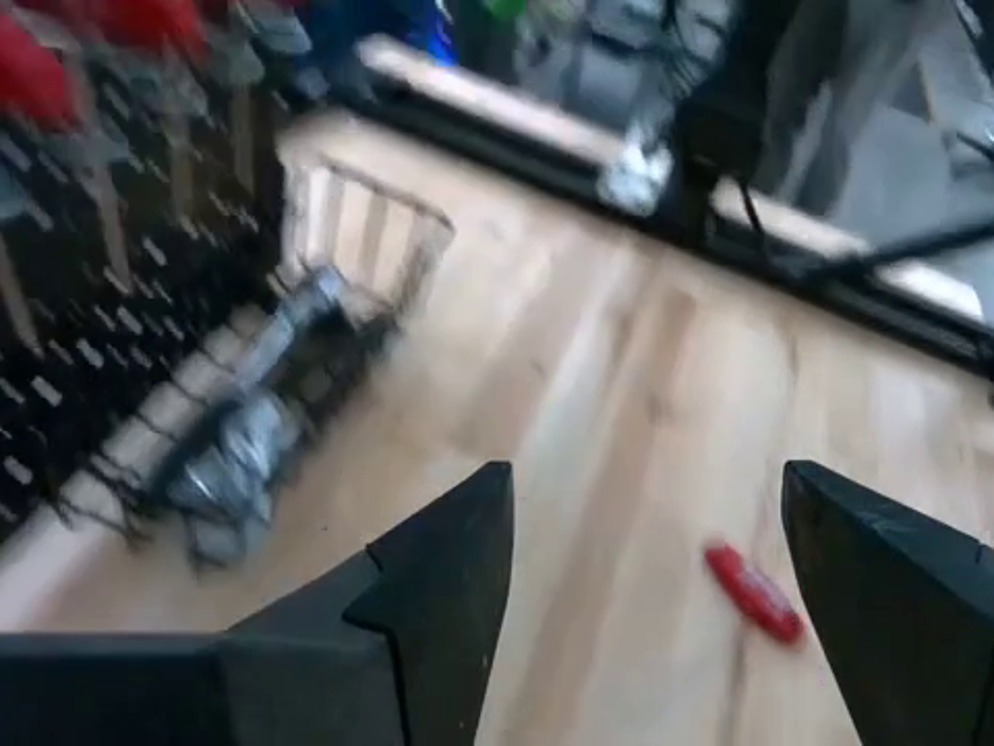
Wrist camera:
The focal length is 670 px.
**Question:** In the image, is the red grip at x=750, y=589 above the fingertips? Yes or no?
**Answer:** no

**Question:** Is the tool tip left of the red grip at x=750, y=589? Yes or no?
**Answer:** yes

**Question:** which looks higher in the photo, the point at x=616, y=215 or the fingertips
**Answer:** the point at x=616, y=215

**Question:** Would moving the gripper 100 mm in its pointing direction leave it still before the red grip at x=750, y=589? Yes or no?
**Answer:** yes

